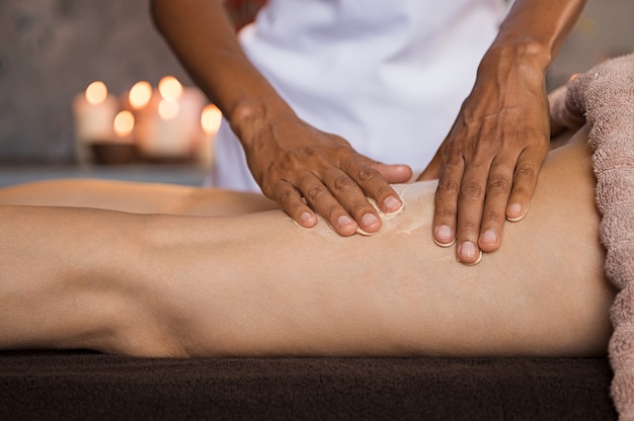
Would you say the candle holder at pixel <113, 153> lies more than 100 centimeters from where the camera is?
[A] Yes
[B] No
A
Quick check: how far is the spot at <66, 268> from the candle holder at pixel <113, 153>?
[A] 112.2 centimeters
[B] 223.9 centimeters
A
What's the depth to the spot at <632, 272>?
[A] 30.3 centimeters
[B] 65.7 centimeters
B
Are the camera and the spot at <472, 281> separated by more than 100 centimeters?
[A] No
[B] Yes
A
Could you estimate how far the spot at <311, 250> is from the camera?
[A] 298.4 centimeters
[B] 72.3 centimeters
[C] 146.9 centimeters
B
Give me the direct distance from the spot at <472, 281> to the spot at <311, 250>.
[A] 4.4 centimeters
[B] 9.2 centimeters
B
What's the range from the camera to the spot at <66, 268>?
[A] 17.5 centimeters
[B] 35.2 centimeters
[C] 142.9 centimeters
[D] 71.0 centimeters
D
